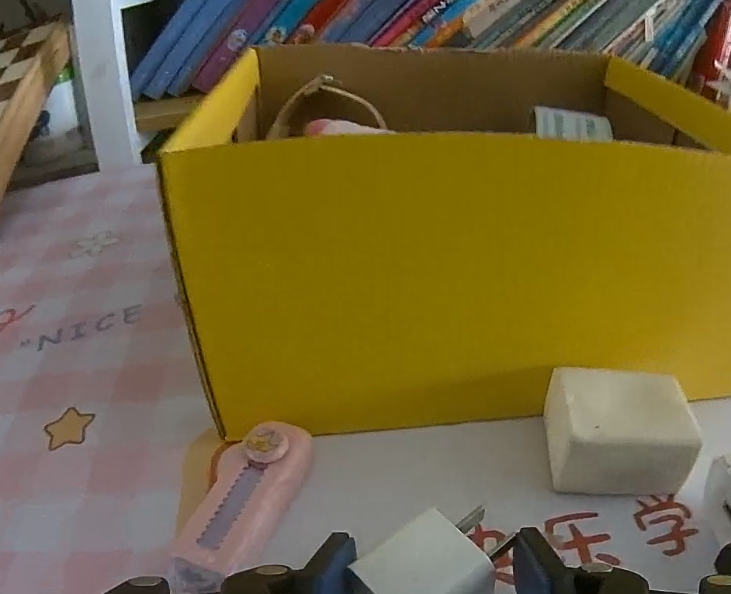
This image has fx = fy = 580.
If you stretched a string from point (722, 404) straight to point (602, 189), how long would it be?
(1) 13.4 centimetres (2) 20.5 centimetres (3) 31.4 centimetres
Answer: (1) 13.4 centimetres
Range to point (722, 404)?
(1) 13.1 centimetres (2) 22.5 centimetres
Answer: (2) 22.5 centimetres
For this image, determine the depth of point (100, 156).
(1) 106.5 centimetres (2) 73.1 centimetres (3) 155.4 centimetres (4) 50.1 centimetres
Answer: (4) 50.1 centimetres
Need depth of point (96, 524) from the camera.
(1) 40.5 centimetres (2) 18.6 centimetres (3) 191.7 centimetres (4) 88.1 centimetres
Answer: (2) 18.6 centimetres
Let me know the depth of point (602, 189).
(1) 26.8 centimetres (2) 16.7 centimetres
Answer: (2) 16.7 centimetres
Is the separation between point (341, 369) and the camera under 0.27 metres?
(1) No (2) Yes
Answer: (2) Yes
